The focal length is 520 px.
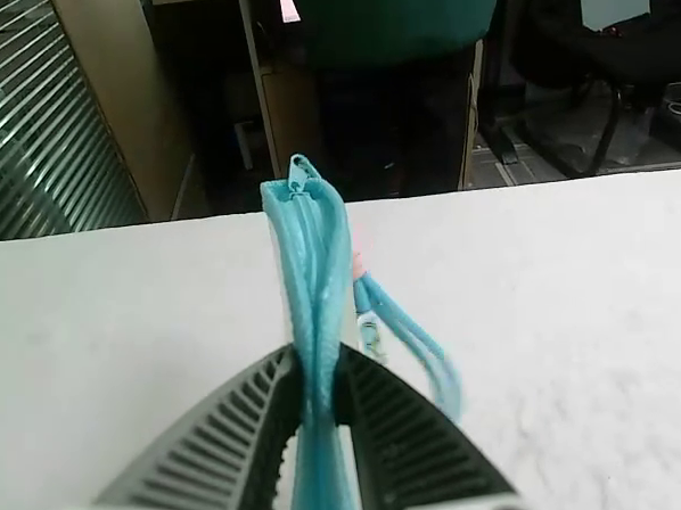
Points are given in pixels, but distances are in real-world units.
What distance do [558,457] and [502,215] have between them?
19.3 cm

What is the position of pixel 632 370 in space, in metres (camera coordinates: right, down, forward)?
(0.183, 0.072, 0.335)

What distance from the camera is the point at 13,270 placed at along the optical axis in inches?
16.15

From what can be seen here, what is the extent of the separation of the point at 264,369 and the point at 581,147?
1890 millimetres

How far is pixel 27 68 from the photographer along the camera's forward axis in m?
0.790

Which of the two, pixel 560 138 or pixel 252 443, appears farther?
pixel 560 138

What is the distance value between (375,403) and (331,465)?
0.025 metres

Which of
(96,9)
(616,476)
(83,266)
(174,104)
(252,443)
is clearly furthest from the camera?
(174,104)

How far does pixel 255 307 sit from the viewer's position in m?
0.377

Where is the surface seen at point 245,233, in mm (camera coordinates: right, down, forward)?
(-79, -17, 426)

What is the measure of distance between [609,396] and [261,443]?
288 mm

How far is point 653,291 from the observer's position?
0.373 meters

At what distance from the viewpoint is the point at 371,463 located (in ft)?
0.318

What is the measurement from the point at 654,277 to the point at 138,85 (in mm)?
1170

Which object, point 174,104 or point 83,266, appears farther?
point 174,104

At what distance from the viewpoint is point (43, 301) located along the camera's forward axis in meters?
0.388

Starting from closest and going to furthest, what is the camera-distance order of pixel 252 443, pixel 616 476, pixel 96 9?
pixel 252 443 → pixel 616 476 → pixel 96 9

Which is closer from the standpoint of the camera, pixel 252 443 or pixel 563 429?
pixel 252 443

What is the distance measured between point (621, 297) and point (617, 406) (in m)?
0.086

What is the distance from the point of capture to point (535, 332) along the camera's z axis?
1.161ft

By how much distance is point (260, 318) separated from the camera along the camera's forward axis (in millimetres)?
371

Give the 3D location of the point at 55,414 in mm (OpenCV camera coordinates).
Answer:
(-181, 102, 327)

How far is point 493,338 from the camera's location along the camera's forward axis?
352 millimetres
